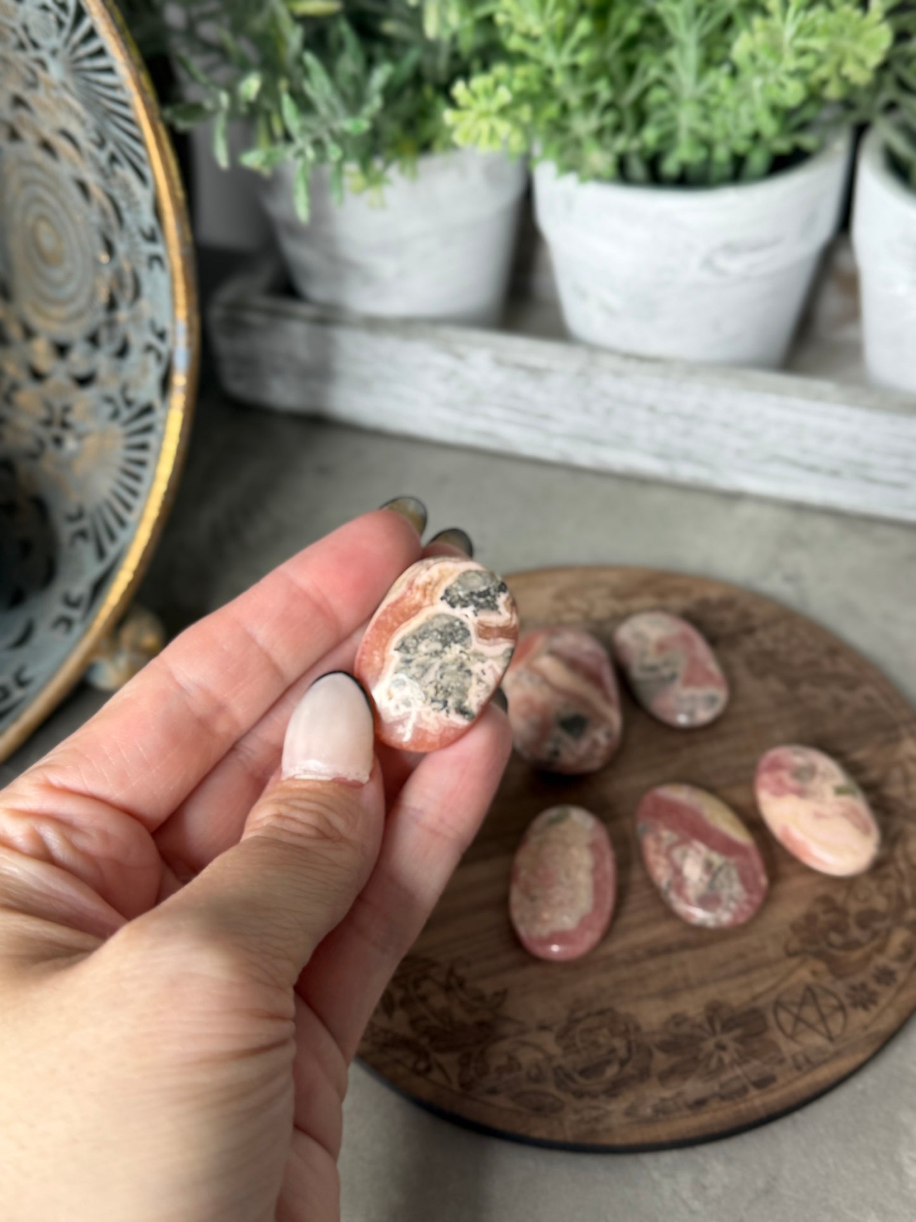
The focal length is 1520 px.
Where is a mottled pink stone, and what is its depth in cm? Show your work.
Position in the image: (436, 652)
Edges: (397, 744), (475, 561)
Size in the image = sqrt((475 - 397)^2 + (744 - 561)^2) = 199 px
Real size ≈ 3.5 cm
Distance = focal length * real size / size in the image = 1520 * 3.5 / 199 = 26.7 cm
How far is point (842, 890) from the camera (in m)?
0.291
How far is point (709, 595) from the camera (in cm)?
35.0
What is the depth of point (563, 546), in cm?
37.7
